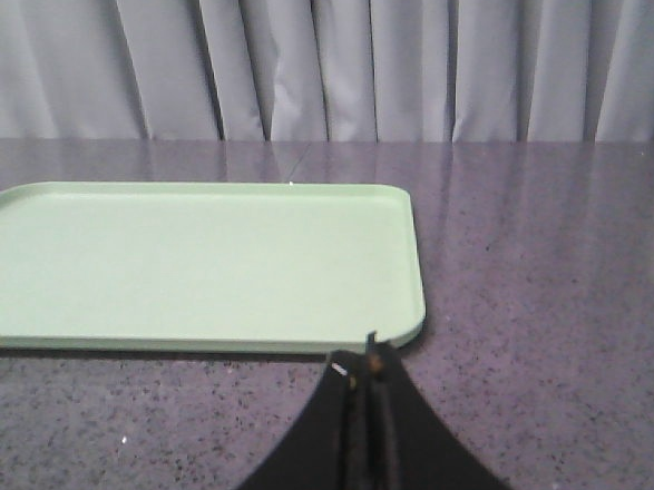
Would moving the gripper 0.5 m in its pointing direction leave it still before the light-green tray at (213, 264)?
(1) Yes
(2) No
2
Side offset from my fingertips to the light-green tray at (213, 264)?
(1) left: 0.104 m
(2) right: 0.104 m
1
